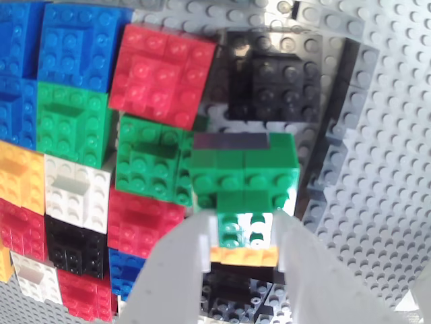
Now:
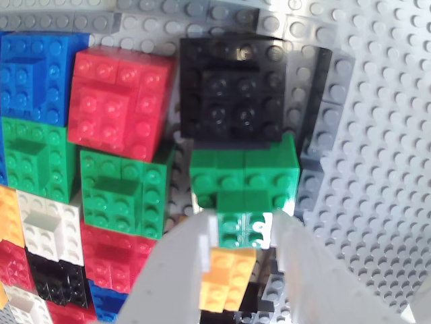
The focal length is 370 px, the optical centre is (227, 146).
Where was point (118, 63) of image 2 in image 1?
[167, 37]
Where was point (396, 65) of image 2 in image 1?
[410, 61]
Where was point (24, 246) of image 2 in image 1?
[44, 213]
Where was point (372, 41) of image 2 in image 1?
[390, 38]
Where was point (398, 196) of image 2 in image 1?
[407, 181]
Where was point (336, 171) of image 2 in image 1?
[354, 153]
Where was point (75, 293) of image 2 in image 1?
[93, 262]
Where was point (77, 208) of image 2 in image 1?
[108, 174]
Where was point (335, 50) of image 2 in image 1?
[362, 42]
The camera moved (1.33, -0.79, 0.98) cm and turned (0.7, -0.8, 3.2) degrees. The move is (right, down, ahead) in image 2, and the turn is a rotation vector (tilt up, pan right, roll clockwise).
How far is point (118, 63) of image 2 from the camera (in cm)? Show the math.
Same point in image 1: (167, 37)
Lens distortion: too large to triangulate
Estimated depth ≈ 10.2 cm
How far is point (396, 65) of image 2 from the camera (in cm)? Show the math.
Same point in image 1: (410, 61)
Lens distortion: too large to triangulate
Estimated depth ≈ 11.6 cm
